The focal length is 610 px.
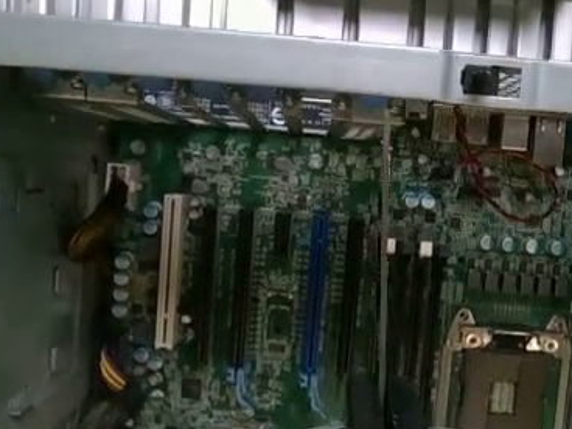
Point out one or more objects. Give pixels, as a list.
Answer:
- ram (381, 289)

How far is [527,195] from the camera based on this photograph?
339 mm

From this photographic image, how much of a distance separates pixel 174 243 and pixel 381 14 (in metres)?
0.181

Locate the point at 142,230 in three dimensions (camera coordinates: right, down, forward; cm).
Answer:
(-8.1, 0.9, 35.6)

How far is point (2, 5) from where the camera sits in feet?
1.199

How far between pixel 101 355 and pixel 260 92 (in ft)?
0.624

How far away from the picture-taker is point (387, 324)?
0.351 metres

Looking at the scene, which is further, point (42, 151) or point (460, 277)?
point (460, 277)

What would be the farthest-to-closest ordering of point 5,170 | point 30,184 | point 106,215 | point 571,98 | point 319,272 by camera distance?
point 319,272, point 106,215, point 30,184, point 5,170, point 571,98

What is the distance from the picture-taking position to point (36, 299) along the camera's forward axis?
283 mm

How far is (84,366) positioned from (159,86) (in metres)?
0.196

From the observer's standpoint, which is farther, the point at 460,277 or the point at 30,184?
the point at 460,277

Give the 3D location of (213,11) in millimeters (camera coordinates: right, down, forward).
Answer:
(-42, -120, 365)

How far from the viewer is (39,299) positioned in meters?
0.285

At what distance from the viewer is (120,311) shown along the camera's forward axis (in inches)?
13.87

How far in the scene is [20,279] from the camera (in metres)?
0.266

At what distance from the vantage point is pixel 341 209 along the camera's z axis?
35.2cm

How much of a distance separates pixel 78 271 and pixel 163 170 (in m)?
0.073
